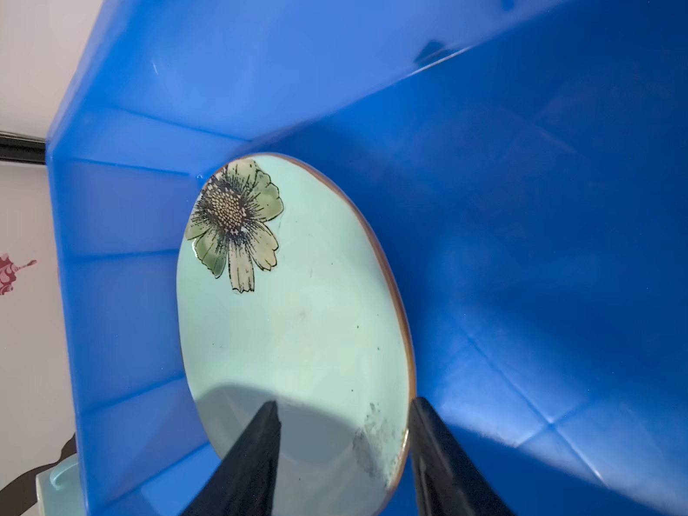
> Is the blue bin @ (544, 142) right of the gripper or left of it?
right
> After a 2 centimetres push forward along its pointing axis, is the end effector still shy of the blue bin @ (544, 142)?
yes
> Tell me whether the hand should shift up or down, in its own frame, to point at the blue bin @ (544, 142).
up
